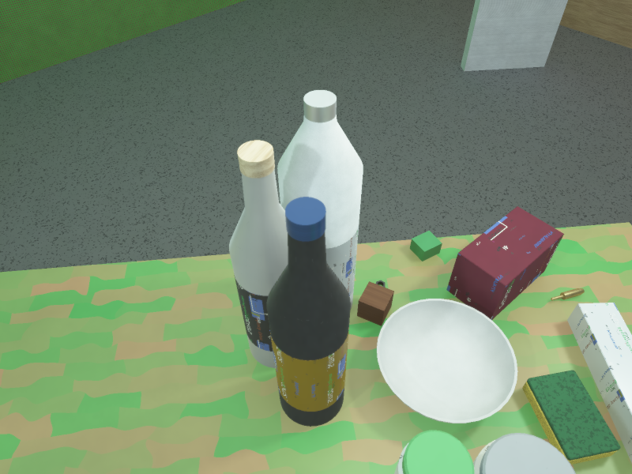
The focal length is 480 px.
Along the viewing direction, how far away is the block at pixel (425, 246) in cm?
70.2 cm.
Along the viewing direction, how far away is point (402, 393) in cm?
55.2 cm.
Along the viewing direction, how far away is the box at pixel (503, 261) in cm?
60.4 cm.
